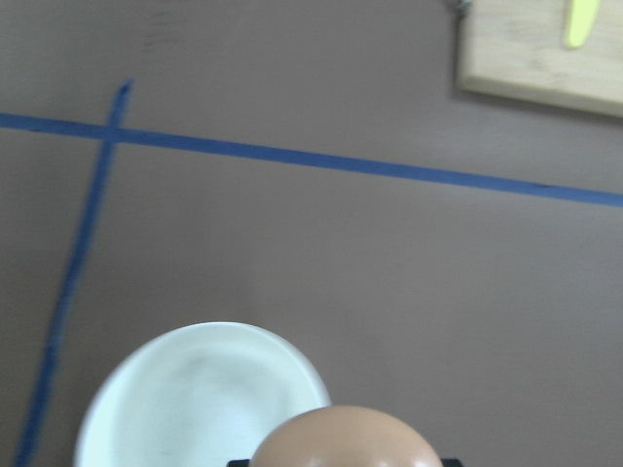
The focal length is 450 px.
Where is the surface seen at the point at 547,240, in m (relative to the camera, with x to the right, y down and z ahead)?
(0.162, 0.003, 0.311)

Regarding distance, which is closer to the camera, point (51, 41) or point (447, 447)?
point (447, 447)

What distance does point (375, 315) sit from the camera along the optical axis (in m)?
0.288

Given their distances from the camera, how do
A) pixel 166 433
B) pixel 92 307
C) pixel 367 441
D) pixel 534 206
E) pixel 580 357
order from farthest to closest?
pixel 534 206
pixel 580 357
pixel 92 307
pixel 166 433
pixel 367 441

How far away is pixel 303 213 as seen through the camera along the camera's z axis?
299 mm

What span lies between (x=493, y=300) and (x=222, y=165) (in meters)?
0.200

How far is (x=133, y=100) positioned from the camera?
307mm

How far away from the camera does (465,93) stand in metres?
0.332

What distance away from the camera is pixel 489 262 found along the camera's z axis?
30.3 centimetres

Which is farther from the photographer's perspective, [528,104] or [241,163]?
[528,104]

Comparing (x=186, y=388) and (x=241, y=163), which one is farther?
(x=241, y=163)

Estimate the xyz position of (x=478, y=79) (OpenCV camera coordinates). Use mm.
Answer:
(120, -113, 325)

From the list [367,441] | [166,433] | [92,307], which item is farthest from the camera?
[92,307]

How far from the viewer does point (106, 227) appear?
285mm

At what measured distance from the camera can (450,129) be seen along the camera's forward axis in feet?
1.062

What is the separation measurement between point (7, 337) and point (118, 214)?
0.095m

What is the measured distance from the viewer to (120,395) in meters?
0.241

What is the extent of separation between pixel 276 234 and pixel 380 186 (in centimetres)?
7.8

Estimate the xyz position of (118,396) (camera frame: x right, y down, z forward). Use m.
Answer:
(-0.103, 0.085, 0.241)

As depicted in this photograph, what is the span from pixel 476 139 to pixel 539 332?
0.138 m

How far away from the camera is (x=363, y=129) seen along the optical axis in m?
0.317

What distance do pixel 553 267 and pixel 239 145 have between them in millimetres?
228

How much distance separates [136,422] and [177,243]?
106 mm
